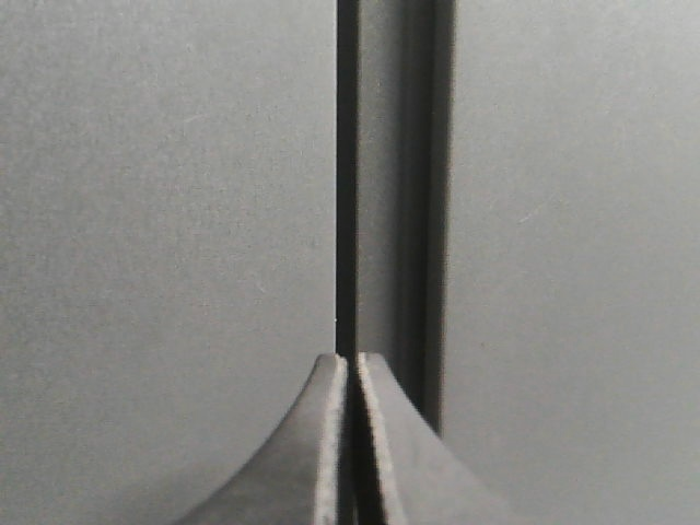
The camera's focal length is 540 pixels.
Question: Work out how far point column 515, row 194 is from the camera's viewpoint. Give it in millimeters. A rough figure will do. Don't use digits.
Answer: two hundred twenty millimetres

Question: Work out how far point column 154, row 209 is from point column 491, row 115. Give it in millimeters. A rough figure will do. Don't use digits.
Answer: one hundred twenty-seven millimetres

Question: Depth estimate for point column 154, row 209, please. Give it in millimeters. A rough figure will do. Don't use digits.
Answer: one hundred fifty-eight millimetres

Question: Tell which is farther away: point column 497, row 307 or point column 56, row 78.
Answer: point column 497, row 307

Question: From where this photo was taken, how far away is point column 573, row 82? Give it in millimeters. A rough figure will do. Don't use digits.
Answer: two hundred twenty-four millimetres

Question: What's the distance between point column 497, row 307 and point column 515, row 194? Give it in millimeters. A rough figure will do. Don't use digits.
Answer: forty-eight millimetres

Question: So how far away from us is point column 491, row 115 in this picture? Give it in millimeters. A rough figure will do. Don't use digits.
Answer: two hundred six millimetres

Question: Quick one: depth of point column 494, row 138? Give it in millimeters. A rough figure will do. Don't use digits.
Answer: two hundred nine millimetres

